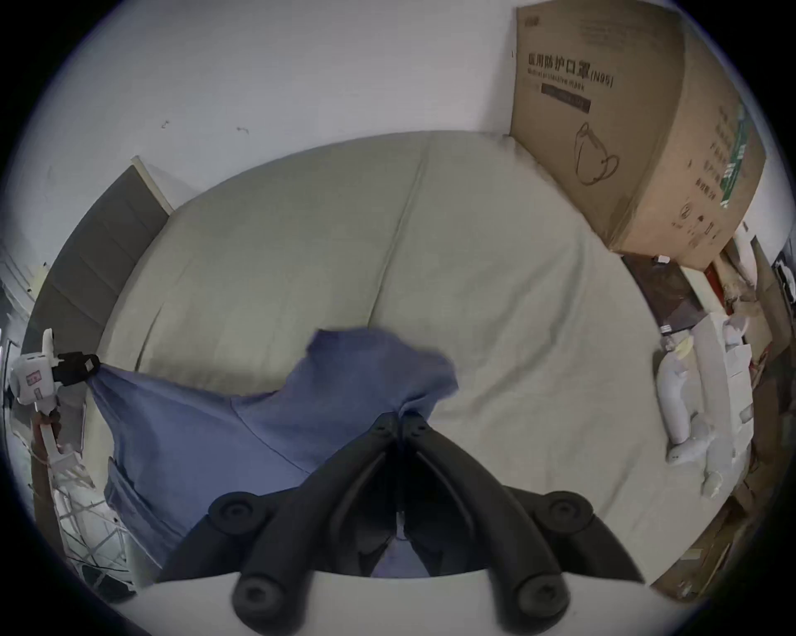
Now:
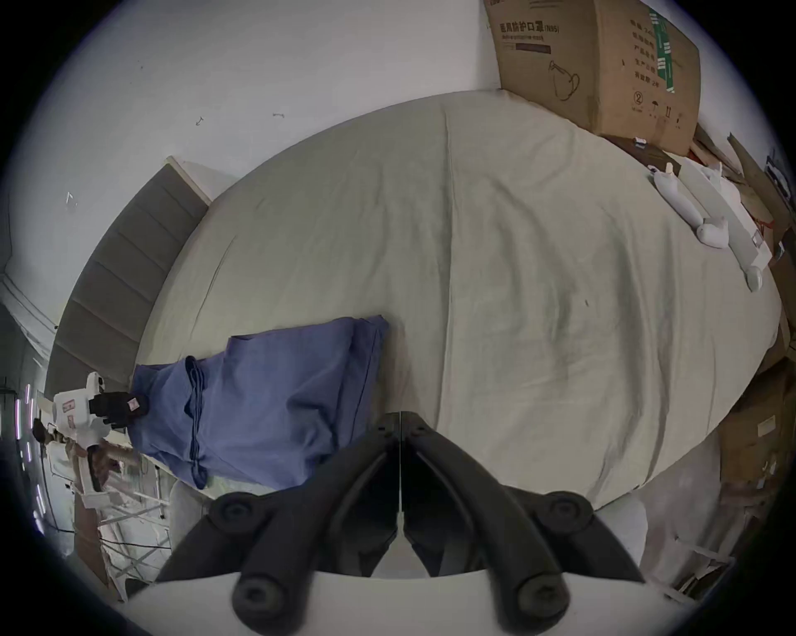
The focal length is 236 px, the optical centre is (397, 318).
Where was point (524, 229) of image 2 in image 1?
hidden
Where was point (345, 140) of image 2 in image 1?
[291, 193]
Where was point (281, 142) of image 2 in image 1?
[244, 161]
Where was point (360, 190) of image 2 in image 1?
[257, 333]
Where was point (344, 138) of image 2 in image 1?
[293, 188]
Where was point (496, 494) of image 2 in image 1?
on the gripper
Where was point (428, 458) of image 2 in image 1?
on the gripper
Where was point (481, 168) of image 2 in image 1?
[408, 350]
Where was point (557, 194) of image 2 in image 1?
[494, 433]
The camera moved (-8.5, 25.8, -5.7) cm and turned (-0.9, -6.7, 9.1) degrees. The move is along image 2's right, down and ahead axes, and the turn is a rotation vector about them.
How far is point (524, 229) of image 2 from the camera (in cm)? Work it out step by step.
In image 1: hidden, so can't triangulate
Depth by eye ≈ 23.0 cm
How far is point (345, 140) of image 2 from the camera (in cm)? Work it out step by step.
In image 1: (291, 193)
Lens distortion: too large to triangulate
Depth by eye ≈ 55.0 cm
